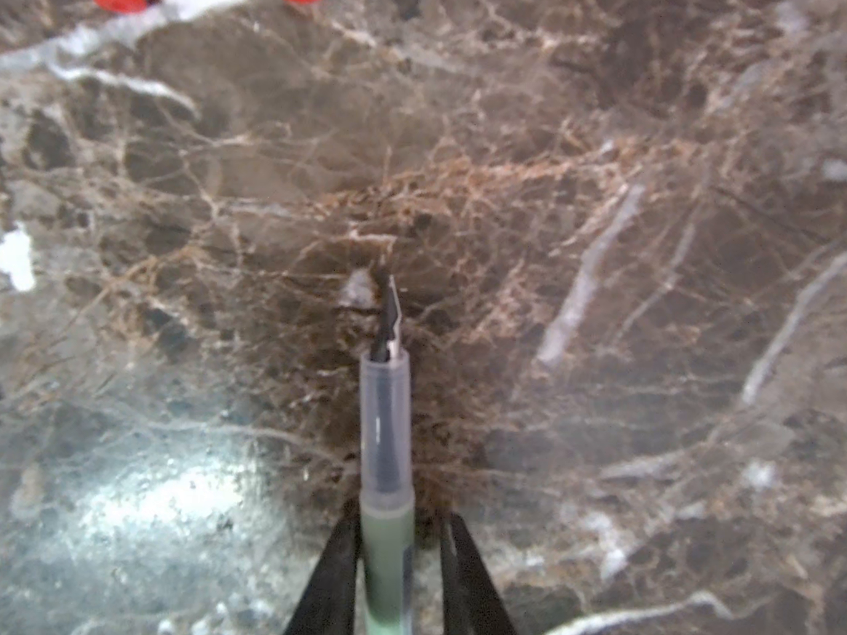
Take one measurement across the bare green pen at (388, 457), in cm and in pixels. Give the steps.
Real size ≈ 1.0 cm
Opposite edges: (361, 457), (410, 457)
Size in the image = 410 − 361 = 49 px
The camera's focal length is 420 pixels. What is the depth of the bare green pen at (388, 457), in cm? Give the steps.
Depth = focal length × real size / size in the image = 420 × 1.0 / 49 = 8.6 cm
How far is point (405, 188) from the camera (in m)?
0.086
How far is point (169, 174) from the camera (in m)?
0.082
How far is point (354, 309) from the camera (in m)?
0.090
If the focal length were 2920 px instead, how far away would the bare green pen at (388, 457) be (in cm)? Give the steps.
Depth = focal length × real size / size in the image = 2920 × 1.0 / 49 = 59.6 cm
